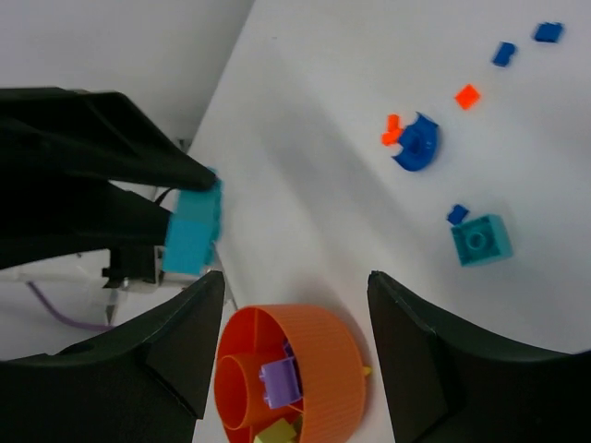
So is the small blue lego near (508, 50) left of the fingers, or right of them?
right
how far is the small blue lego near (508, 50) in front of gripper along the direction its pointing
19.9 cm
